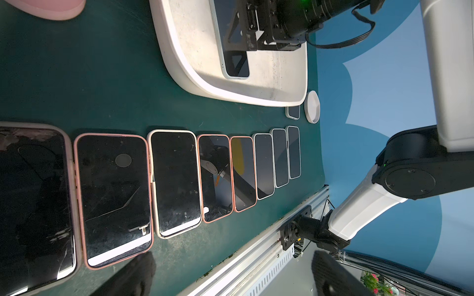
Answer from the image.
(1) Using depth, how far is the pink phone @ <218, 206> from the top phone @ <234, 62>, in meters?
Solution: 0.268
